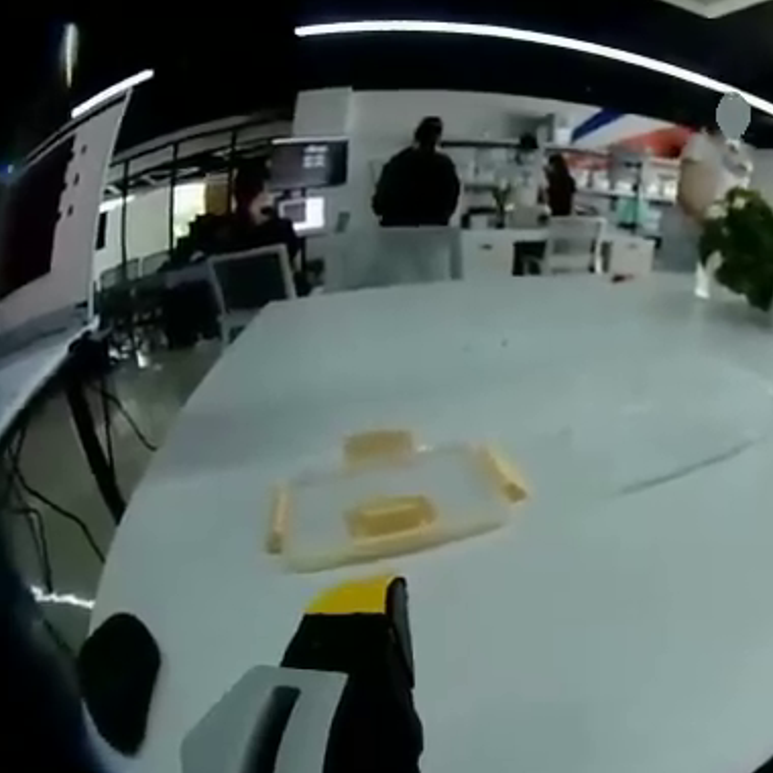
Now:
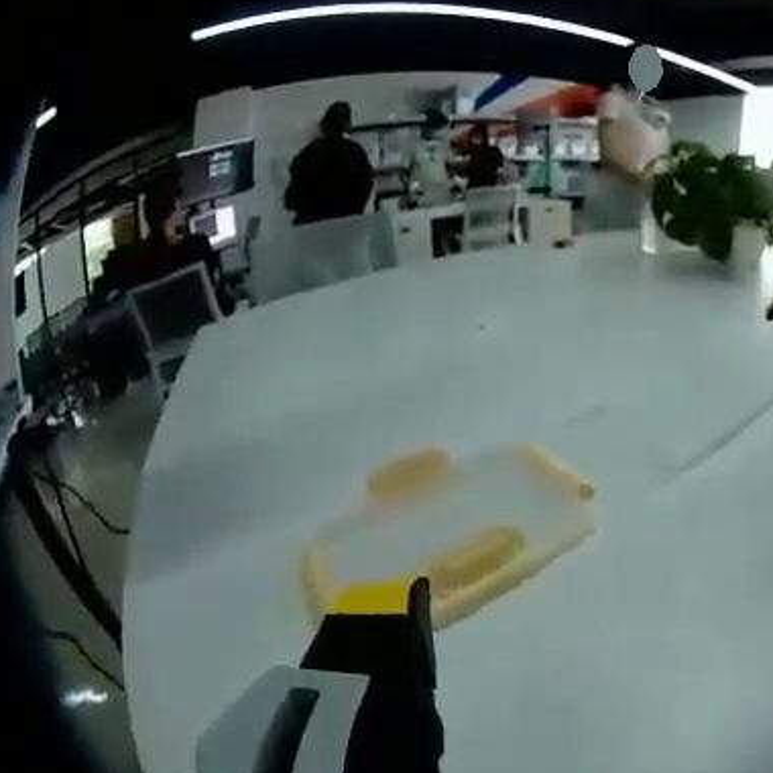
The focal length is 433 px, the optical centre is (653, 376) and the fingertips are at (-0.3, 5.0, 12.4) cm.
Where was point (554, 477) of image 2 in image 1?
[495, 474]
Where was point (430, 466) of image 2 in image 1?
[394, 444]
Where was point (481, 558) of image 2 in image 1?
[391, 514]
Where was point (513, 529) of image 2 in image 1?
[428, 500]
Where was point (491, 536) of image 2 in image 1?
[404, 499]
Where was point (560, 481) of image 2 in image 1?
[498, 478]
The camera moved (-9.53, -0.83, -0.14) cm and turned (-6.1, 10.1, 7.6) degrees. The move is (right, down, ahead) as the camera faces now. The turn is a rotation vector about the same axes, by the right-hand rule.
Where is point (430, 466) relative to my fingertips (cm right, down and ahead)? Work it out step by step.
In image 1: (394, 444)
Lens distortion: too large to triangulate
Estimated depth ~ 25.9 cm
Right of the camera ~ -15.0 cm
Down from the camera ~ 6.1 cm
From the fingertips = (right, down, depth) - fingertips = (-15.0, 6.1, 25.9) - (-0.3, 5.0, 12.4) = (-14.7, 1.1, 13.5) cm
Would closing now pinch that exact spot? no
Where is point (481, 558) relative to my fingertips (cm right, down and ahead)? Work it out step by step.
In image 1: (391, 514)
Lens distortion: too large to triangulate
Estimated depth ~ 19.5 cm
Right of the camera ~ -8.8 cm
Down from the camera ~ 9.3 cm
From the fingertips = (right, down, depth) - fingertips = (-8.8, 9.3, 19.5) - (-0.3, 5.0, 12.4) = (-8.5, 4.3, 7.1) cm
Would closing now pinch that exact spot? no
